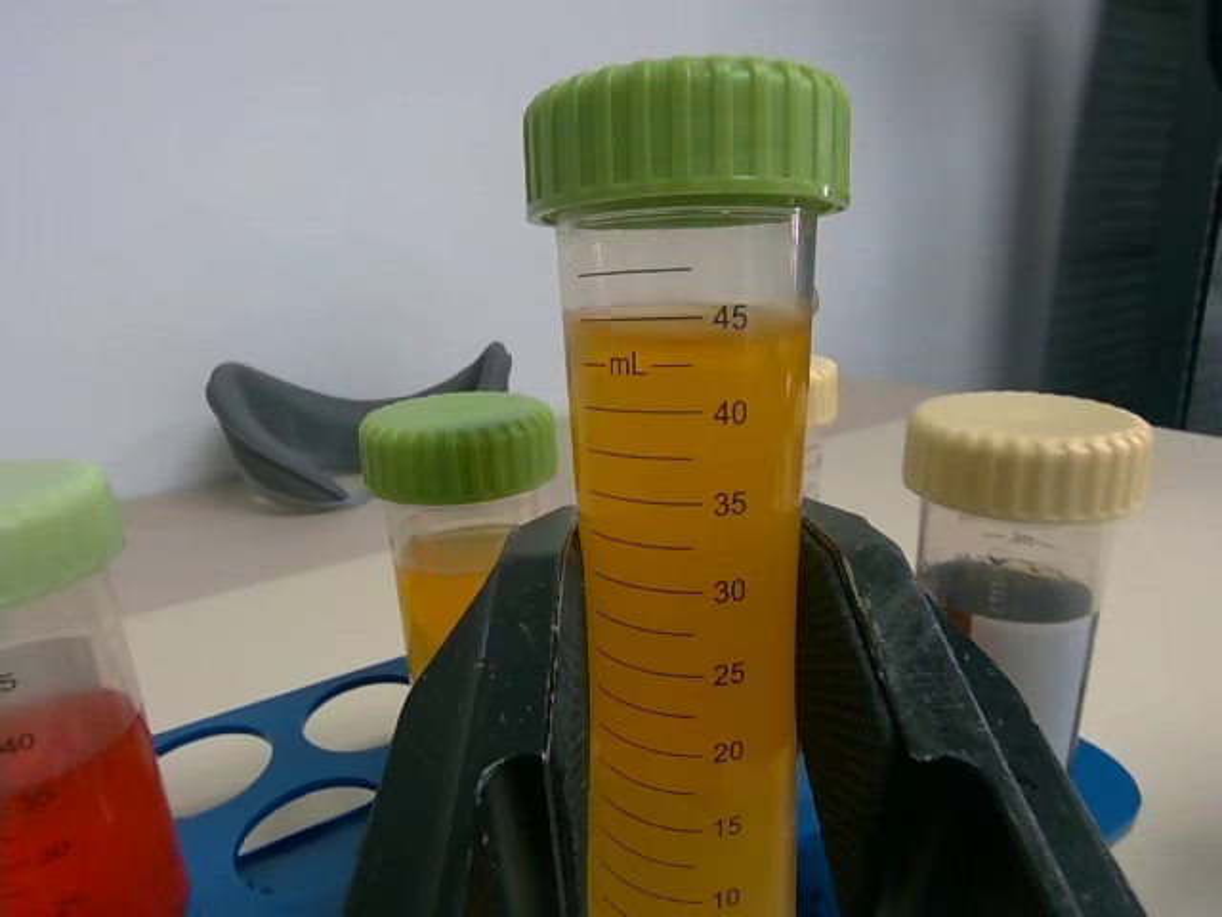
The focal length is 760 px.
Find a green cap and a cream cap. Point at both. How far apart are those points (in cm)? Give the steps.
Green cap: at (680, 128), depth ≈ 6.9 cm
Cream cap: at (1020, 457), depth ≈ 13.3 cm
Offset in the image plane ≈ 7.3 cm
Depth offset = 13.3 − 6.9 = 6.4 cm
Straight-line distance = √(offset in the image plane² + depth offset²) = √(7.3² + 6.4²) = 9.7 cm
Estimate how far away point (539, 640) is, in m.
0.07
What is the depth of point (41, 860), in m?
0.12
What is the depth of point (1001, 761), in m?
0.06
